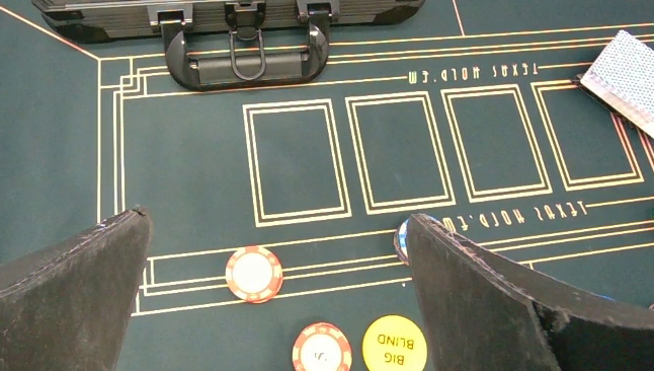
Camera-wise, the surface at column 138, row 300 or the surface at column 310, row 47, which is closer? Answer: the surface at column 138, row 300
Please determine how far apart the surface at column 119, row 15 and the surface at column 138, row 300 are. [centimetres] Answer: 22.5 cm
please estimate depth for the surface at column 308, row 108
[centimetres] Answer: 38.5 cm
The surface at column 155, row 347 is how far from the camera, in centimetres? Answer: 31.2 cm
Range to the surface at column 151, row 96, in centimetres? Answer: 36.4 cm
